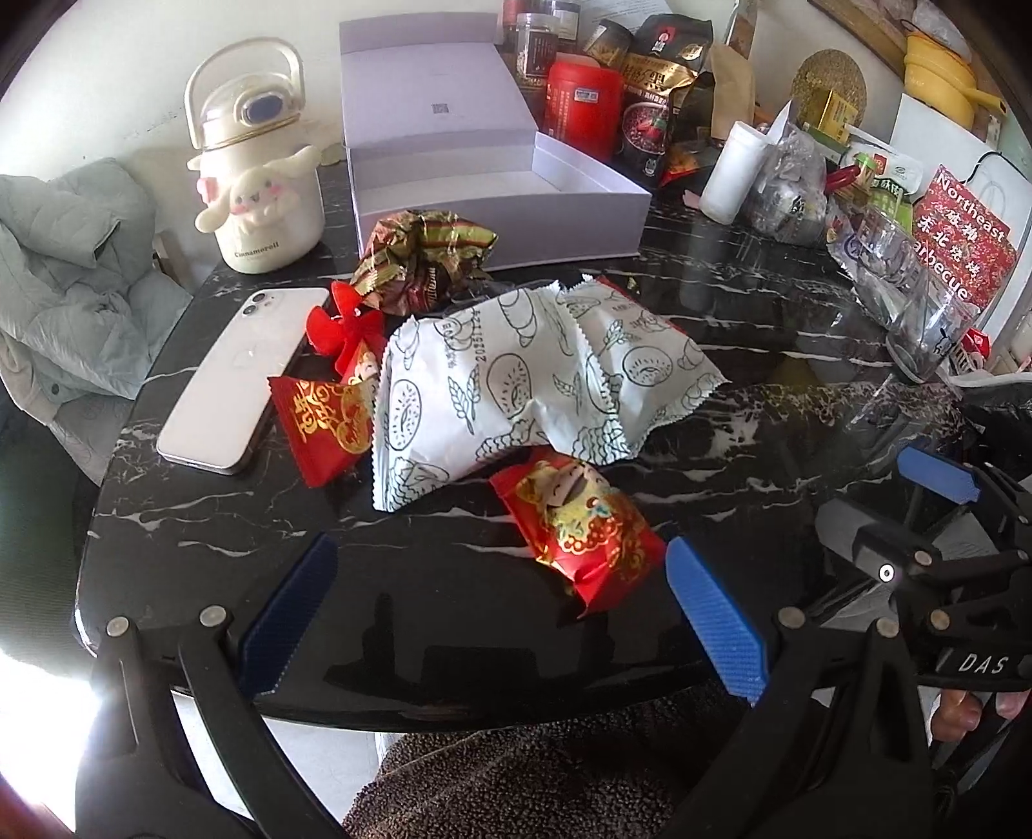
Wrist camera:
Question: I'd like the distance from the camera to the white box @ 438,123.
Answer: 14 inches

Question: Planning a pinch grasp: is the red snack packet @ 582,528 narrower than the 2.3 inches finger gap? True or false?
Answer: true

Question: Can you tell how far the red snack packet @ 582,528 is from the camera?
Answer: 5 inches

